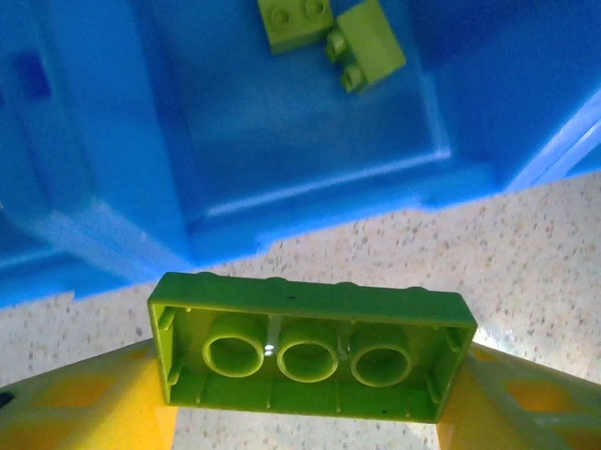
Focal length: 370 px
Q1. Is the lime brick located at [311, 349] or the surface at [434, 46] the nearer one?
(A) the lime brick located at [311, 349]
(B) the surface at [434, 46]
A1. A

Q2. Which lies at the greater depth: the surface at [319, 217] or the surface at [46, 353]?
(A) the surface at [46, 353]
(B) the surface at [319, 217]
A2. A

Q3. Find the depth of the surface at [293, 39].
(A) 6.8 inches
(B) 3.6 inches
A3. A

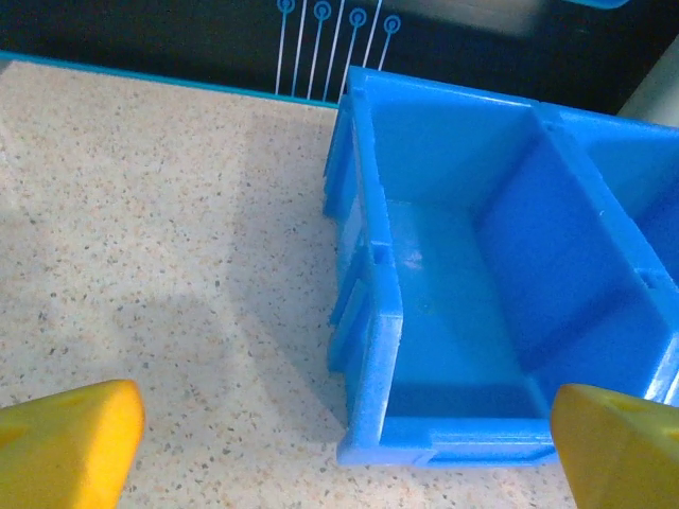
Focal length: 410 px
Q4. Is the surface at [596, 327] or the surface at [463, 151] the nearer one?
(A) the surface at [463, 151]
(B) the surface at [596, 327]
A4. B

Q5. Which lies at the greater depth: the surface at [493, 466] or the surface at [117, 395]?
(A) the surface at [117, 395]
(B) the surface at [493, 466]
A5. B

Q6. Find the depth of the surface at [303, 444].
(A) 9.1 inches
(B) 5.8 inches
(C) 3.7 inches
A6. A

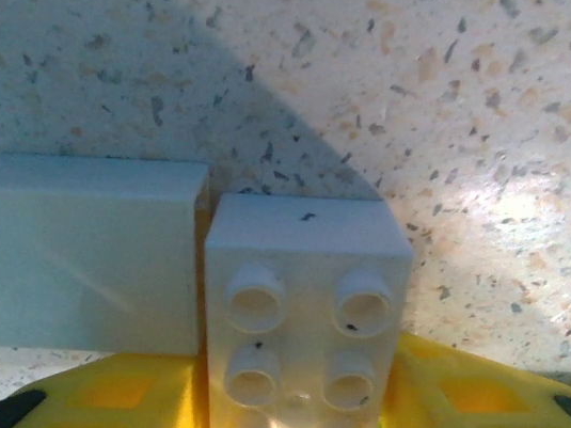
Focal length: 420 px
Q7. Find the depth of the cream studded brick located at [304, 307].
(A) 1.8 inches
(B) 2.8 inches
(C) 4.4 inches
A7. B

